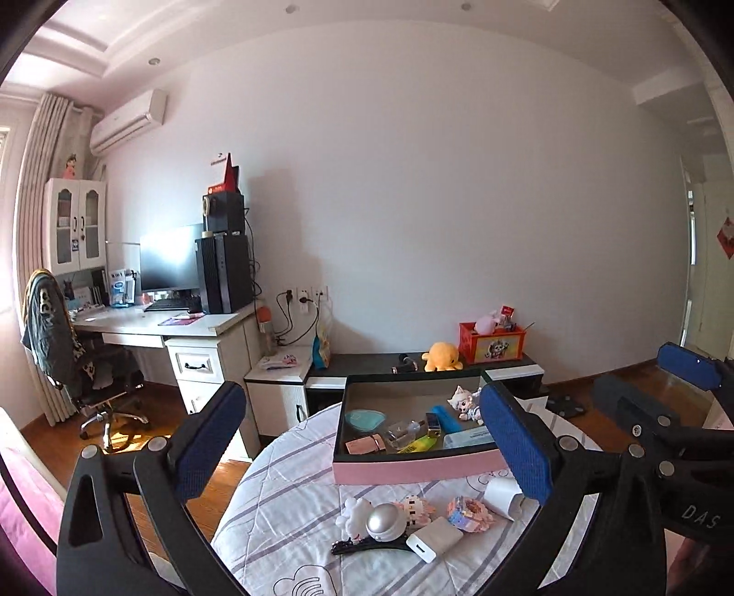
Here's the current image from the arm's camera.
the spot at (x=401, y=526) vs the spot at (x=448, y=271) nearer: spot at (x=401, y=526)
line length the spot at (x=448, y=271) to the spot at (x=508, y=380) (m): 0.66
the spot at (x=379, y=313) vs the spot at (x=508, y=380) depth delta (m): 0.36
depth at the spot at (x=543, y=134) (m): 1.30
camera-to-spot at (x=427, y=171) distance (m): 1.40
